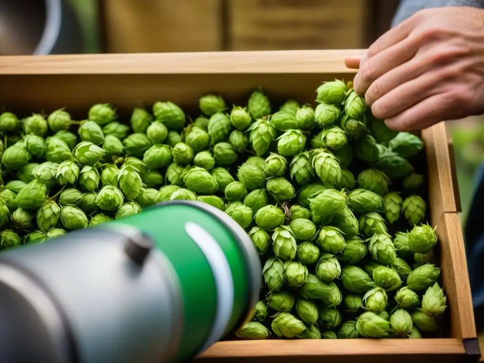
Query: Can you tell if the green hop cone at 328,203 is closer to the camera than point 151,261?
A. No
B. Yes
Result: A. No
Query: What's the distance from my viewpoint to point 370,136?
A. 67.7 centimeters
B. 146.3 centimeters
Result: A. 67.7 centimeters
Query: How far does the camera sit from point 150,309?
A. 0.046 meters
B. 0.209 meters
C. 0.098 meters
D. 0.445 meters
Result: D. 0.445 meters
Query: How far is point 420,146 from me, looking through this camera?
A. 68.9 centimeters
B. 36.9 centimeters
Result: A. 68.9 centimeters
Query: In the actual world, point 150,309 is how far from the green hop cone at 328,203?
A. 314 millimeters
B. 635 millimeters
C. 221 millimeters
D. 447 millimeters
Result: C. 221 millimeters
